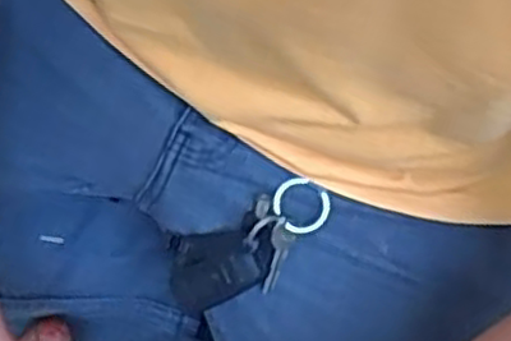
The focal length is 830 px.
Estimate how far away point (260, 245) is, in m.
0.49
